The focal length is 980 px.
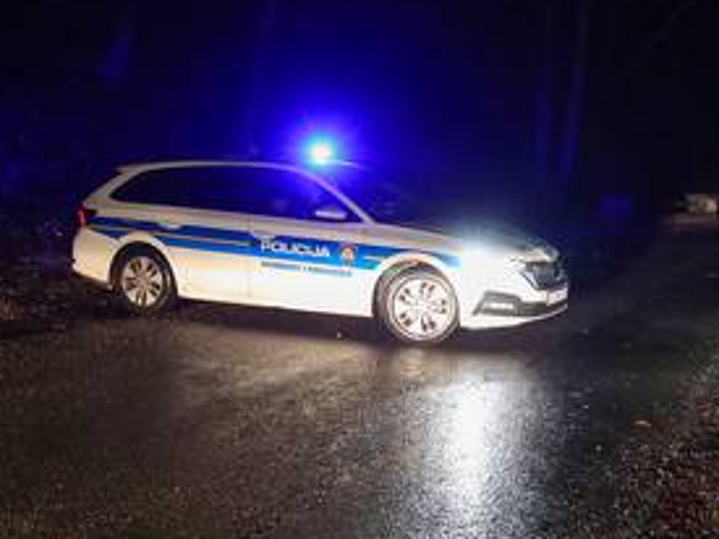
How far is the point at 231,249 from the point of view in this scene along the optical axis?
10133 millimetres

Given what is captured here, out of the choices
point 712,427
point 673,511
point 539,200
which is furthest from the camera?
point 539,200

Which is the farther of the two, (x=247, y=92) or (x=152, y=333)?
(x=247, y=92)

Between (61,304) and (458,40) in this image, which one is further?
(458,40)

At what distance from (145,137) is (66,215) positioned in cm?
632

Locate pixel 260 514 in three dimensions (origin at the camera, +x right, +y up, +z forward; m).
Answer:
(-0.51, -1.26, 5.13)

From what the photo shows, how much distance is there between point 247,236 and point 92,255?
1909 mm

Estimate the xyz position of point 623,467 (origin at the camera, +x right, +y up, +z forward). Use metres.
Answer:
(1.64, -1.22, 5.98)

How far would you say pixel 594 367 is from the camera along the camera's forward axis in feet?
28.5

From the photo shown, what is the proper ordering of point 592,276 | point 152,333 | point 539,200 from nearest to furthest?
point 152,333 < point 592,276 < point 539,200

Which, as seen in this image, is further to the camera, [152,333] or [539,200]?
[539,200]

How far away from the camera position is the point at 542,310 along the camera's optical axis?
9.58 meters

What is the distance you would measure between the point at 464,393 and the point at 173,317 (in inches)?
155

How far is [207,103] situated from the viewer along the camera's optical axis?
2611 cm

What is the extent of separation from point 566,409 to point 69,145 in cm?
1495

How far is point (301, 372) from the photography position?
8.22 meters

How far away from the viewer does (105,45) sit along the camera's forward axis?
22.8 metres

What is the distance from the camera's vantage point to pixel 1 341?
919cm

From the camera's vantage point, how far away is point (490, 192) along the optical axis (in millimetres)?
27880

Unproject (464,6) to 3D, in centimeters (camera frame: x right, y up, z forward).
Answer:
(384, 957, 3571)

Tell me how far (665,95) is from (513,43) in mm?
9903

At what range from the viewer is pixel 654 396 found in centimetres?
773

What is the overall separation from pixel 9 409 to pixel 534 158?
22.5m
